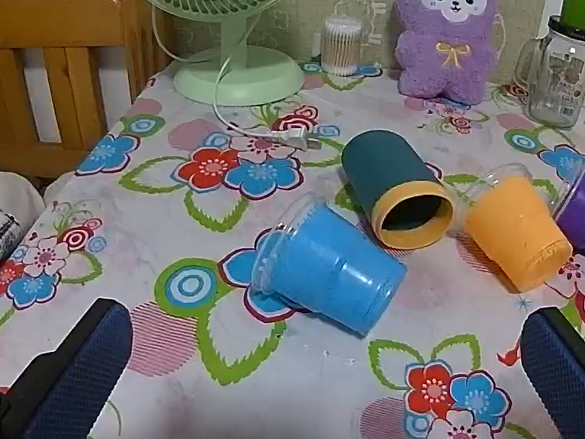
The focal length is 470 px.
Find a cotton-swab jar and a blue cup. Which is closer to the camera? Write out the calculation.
Cotton-swab jar: pixel (342, 45), depth: about 64.9 cm
Blue cup: pixel (331, 266), depth: about 28.0 cm
Depths: 28.0 < 64.9
Closer to the camera: blue cup
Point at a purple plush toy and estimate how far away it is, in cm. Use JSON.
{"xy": [445, 22], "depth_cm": 57.5}
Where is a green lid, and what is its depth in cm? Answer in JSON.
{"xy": [581, 9], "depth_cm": 50.9}
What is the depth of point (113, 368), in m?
0.096
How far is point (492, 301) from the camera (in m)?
0.329
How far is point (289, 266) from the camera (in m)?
0.281
